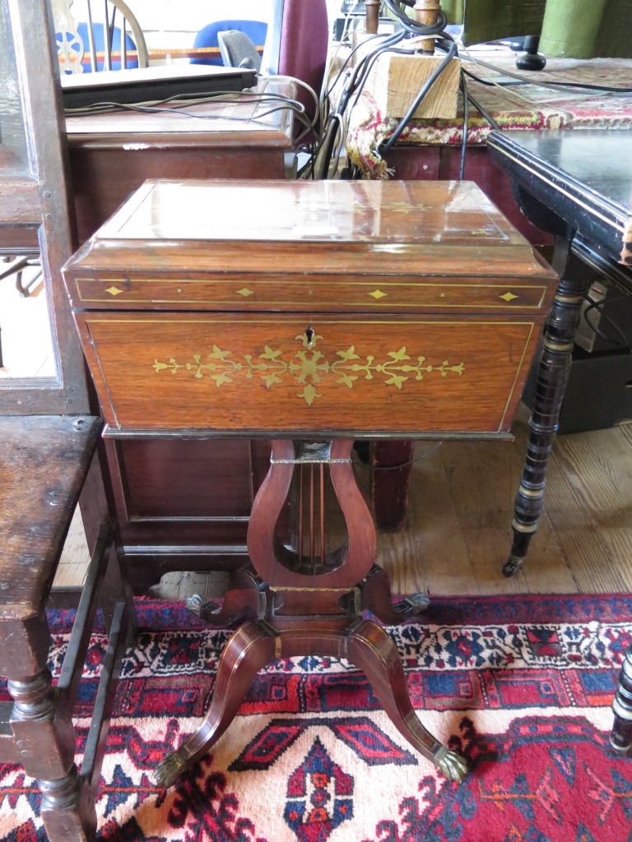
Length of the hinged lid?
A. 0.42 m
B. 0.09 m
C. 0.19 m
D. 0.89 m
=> A. 0.42 m
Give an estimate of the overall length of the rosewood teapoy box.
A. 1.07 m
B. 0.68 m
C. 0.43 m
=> C. 0.43 m
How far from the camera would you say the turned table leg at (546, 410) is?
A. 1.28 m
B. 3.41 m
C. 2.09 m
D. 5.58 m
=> A. 1.28 m
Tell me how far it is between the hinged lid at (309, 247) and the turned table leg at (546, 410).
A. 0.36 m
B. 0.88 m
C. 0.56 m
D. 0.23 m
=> C. 0.56 m
